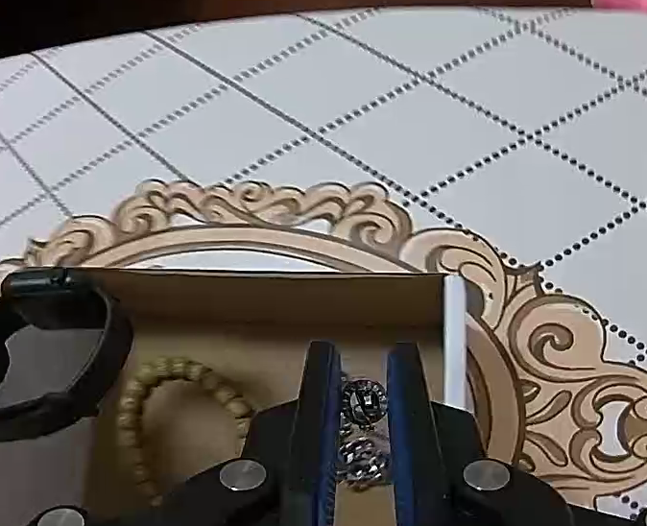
The point at column 323, row 148 or the watch at column 58, row 351: which one is farther away from the camera?
the point at column 323, row 148
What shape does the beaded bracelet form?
A rounded loop
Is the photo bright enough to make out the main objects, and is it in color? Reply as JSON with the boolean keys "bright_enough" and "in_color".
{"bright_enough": true, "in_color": true}
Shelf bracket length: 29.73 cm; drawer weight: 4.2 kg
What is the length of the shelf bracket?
29.73 cm
please estimate depth for the point at column 484, row 20
Measure in mm.
about 291 millimetres
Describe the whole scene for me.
A gripper with two dark jaws reaches into an open box that holds a beaded bracelet, a black band and some shiny silvery pieces. The box rests on a white surface patterned with crossing lines and dots, with an ornate tan scrollwork design around the box.
